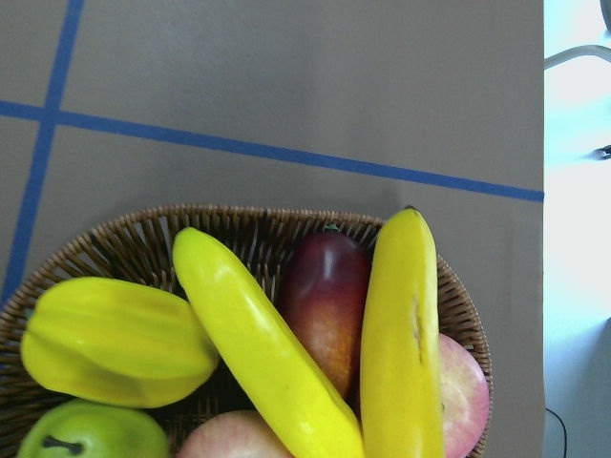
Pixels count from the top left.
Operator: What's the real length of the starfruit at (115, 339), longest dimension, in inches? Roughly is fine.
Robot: It comes to about 4 inches.
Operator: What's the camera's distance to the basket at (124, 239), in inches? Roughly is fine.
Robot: Its depth is about 10 inches.
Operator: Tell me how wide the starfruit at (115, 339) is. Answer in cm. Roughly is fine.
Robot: Around 6 centimeters, I'd say.
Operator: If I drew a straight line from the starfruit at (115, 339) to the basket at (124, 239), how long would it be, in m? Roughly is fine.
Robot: Straight line: 0.06 meters.
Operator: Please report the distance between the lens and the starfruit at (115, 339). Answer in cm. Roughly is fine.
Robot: I'd say 21 centimeters.
